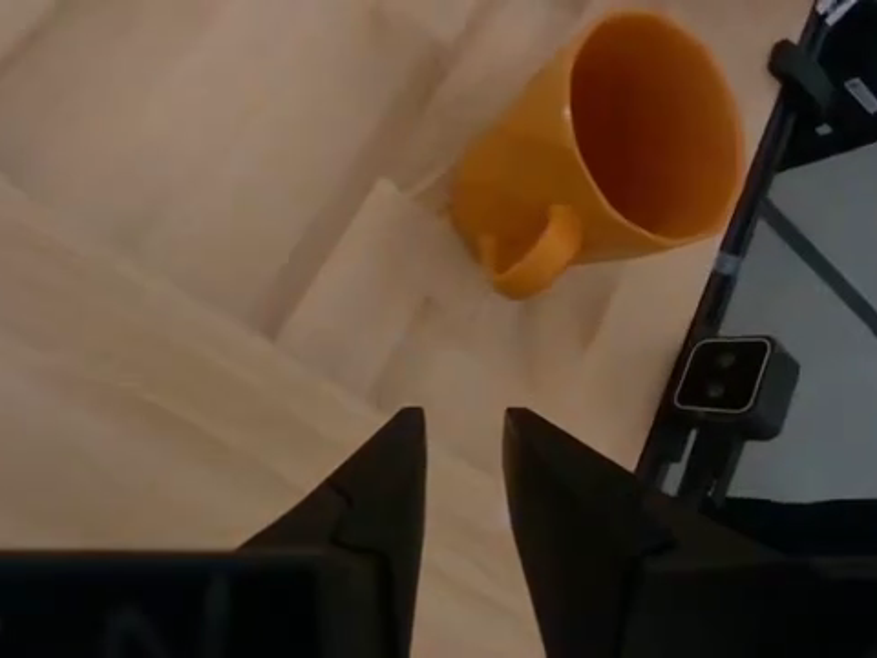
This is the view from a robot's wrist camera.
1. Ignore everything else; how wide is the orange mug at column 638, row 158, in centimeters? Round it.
8 cm.
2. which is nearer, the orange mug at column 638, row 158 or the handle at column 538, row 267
The handle.
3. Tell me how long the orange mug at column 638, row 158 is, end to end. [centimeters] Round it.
12 cm.
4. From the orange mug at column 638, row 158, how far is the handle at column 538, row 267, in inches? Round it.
4 in.
